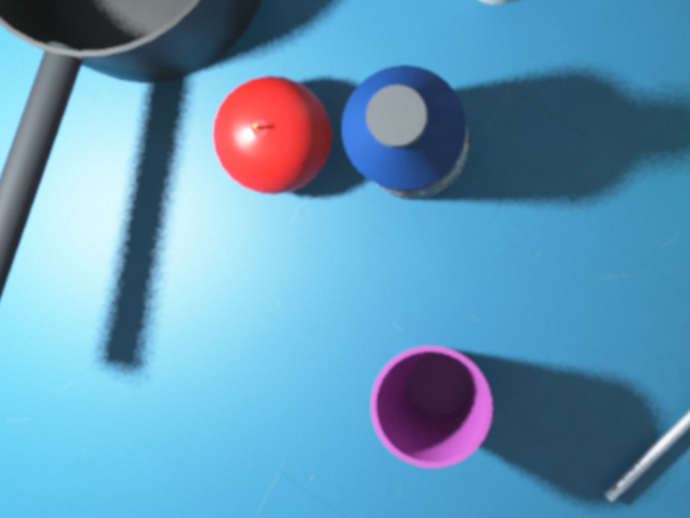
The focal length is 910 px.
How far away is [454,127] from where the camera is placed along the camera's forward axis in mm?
480

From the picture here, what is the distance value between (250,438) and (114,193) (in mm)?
187

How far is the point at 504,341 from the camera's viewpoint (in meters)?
0.578

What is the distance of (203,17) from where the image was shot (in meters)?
0.530

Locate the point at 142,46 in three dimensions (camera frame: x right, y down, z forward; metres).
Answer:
(-0.115, -0.121, 0.518)

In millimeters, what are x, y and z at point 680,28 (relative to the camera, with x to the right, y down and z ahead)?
(209, -144, 562)

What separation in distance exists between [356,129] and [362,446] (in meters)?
0.219

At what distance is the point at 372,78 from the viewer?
49.0 centimetres

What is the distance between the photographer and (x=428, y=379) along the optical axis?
1.908 feet

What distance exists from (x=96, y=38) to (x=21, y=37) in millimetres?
93

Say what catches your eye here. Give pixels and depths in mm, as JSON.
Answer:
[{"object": "bottle", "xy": [406, 132], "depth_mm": 449}]

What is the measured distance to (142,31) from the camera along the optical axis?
609mm

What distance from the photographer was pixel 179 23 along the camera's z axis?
1.686 ft

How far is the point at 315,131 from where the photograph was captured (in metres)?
0.542
